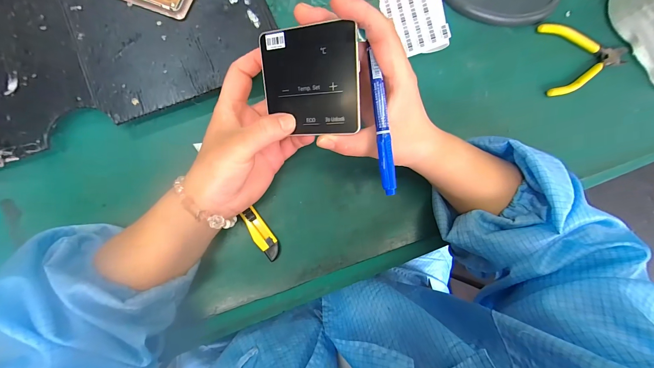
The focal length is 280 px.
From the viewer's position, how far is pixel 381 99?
8.19 inches

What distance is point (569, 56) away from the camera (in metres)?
0.36

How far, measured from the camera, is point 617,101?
1.273 feet

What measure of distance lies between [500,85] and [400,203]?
19.6cm

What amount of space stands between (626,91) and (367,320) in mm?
466

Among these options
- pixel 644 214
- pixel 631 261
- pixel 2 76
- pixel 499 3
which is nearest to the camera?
pixel 631 261

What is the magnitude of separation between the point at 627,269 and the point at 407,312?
183 millimetres

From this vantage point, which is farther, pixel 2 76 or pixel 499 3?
pixel 499 3

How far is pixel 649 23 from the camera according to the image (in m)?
0.33

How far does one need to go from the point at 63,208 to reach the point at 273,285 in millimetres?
219

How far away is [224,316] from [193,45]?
0.28m

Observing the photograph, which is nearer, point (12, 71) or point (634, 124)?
point (12, 71)

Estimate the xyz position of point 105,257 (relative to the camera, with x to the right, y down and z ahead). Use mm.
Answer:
(-175, 58, 217)

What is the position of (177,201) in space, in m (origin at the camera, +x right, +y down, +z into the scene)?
(-0.121, 0.015, 0.224)

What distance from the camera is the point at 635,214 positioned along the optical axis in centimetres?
56.4

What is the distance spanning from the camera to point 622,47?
1.160ft

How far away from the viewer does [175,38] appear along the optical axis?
28.9 centimetres

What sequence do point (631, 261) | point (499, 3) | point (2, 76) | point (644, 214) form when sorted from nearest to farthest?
point (631, 261)
point (2, 76)
point (499, 3)
point (644, 214)

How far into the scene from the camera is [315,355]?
0.844 ft

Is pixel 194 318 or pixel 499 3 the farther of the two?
pixel 499 3

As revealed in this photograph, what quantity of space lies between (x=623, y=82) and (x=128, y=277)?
63.4 centimetres

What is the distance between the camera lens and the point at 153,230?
0.725 ft

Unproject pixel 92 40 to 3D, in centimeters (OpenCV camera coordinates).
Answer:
(-23.9, -14.6, 28.1)
